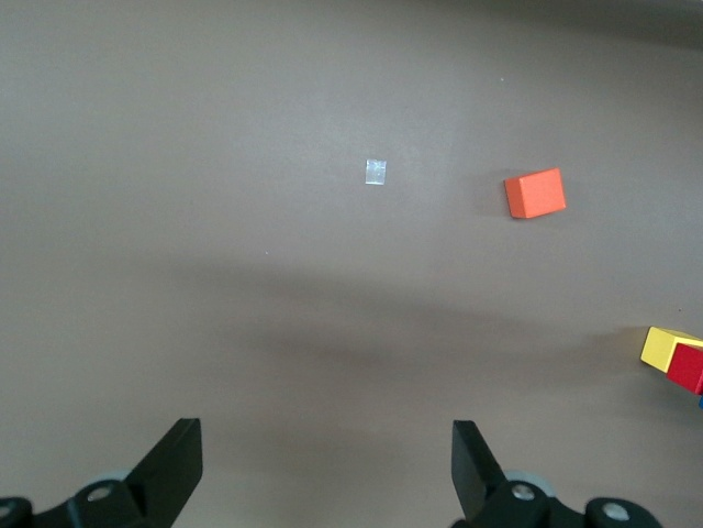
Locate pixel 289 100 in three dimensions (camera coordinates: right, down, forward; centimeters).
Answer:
(-8.0, -20.6, 52.0)

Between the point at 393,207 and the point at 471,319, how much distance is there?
0.183 meters

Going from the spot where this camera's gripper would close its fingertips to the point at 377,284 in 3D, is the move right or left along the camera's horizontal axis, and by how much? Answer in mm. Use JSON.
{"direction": "right", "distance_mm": 40}

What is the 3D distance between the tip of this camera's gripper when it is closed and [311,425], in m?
0.456

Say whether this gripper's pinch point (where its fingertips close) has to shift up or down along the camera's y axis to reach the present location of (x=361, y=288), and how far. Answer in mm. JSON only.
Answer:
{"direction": "up", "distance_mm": 36}

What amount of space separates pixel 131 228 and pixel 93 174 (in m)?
0.079

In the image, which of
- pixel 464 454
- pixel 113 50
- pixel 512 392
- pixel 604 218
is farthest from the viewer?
pixel 512 392

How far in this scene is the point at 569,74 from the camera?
52.3 cm

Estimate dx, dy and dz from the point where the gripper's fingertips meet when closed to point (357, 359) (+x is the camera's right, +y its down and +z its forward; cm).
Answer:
(1.4, 6.0, 41.2)

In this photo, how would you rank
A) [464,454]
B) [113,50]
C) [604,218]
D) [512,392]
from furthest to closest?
[512,392], [604,218], [113,50], [464,454]

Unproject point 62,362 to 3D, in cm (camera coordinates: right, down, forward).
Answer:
(-39.4, 12.6, 56.8)

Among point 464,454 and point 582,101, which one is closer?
point 464,454

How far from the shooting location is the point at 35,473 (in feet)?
1.946

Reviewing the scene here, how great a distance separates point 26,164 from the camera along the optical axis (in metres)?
0.525

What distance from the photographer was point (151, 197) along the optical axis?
21.07 inches

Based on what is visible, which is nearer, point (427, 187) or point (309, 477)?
point (427, 187)

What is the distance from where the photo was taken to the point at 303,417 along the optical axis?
23.17 inches

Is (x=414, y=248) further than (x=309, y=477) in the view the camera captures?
No

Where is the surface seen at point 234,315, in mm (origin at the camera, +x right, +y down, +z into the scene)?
(-159, 61, 563)

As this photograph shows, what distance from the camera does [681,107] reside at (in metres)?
0.532

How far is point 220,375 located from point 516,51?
56.3cm

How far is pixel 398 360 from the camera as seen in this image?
0.578m

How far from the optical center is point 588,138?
1.758 feet

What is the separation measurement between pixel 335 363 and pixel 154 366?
0.245m

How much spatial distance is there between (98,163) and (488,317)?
1.767ft

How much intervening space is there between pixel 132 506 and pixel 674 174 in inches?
26.34

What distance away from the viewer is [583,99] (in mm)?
528
